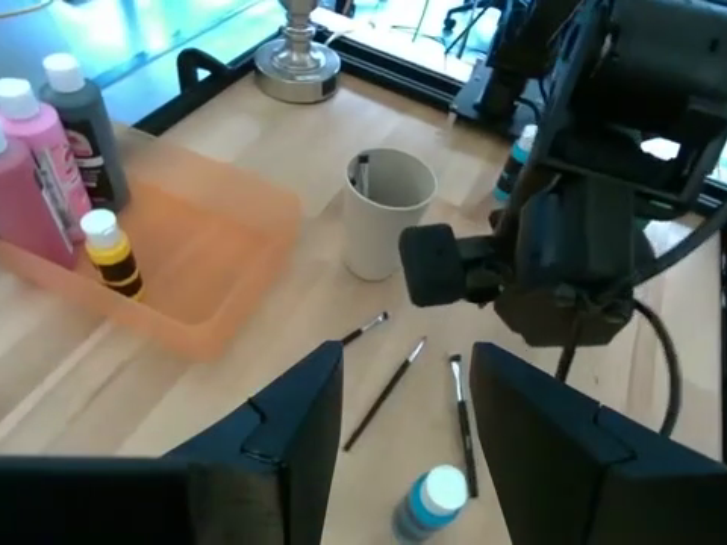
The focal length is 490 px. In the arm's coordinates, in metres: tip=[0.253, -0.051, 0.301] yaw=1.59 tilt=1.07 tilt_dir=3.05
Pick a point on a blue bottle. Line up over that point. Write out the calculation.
Blue bottle: pixel (430, 501)
Spot straight below the gripper: below the image
Offset right in the image ≈ 0.075 m
Offset up in the image ≈ 0.035 m
Image right, in the arm's axes = (cos(yaw), sin(yaw)) = (cos(1.59), sin(1.59)) = (-0.019, 1.000)
Image up, in the arm's axes = (-sin(yaw), cos(yaw)) = (-1.000, -0.019)
Move = offset right × image right + offset up × image up = 0.075 × (-0.019, 1.000) + 0.035 × (-1.000, -0.019) = (-0.036, 0.074) m
Target = tip + move = (0.253, -0.051) + (-0.036, 0.074) = (0.217, 0.023) m
Distance to move = √((-0.036)² + 0.074²) = 0.082 m
Lined up to begin with (within 0.02 m)? 0.082 ≥ 0.02, so no
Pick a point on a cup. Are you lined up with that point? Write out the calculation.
Cup: pixel (386, 212)
Spot straight below the gripper: below the image
Offset right in the image ≈ 0.047 m
Offset up in the image ≈ 0.263 m
Image right, in the arm's axes = (cos(yaw), sin(yaw)) = (cos(1.59), sin(1.59)) = (-0.019, 1.000)
Image up, in the arm's axes = (-sin(yaw), cos(yaw)) = (-1.000, -0.019)
Move = offset right × image right + offset up × image up = 0.047 × (-0.019, 1.000) + 0.263 × (-1.000, -0.019) = (-0.264, 0.042) m
Target = tip + move = (0.253, -0.051) + (-0.264, 0.042) = (-0.011, -0.009) m
Distance to move = √((-0.264)² + 0.042²) = 0.267 m
Lined up (within 0.02 m)? 0.267 ≥ 0.02, so no
